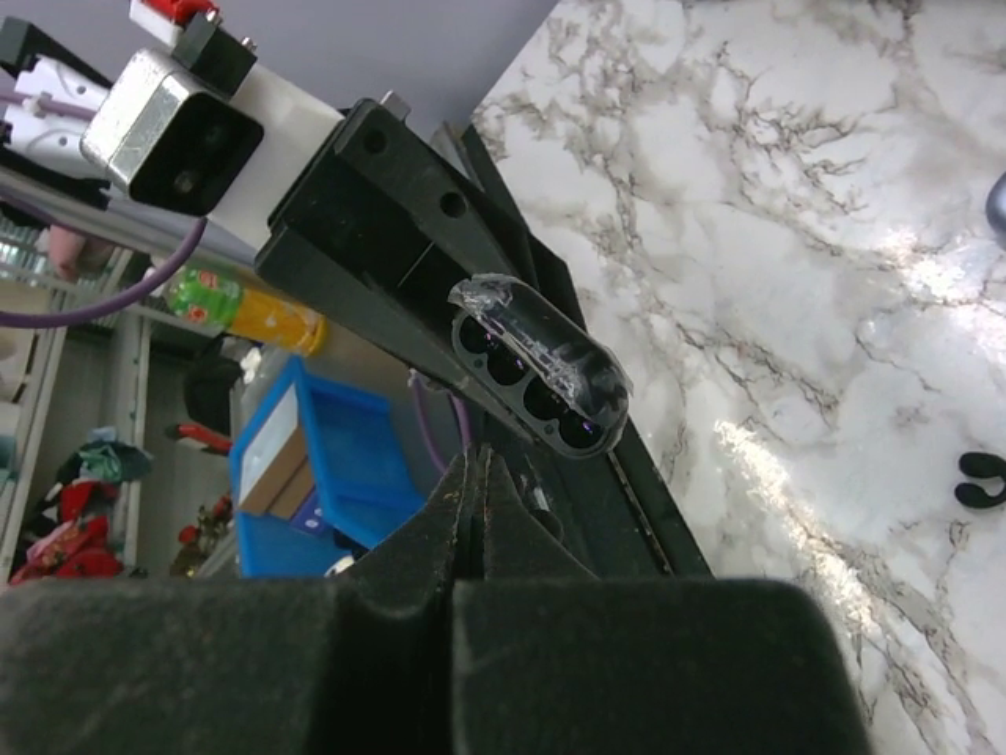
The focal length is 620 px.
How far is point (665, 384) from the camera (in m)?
0.435
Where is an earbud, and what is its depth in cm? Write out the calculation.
Pixel: (976, 464)
Edges: (980, 453), (980, 508)
Size in pixels = 508 - 453 = 55 px
Physical size: about 2.6 cm
Distance = focal length * physical size / size in pixels = 620 * 2.6 / 55 = 29.3 cm
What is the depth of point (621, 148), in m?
0.529
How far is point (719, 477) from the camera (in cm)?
38.9
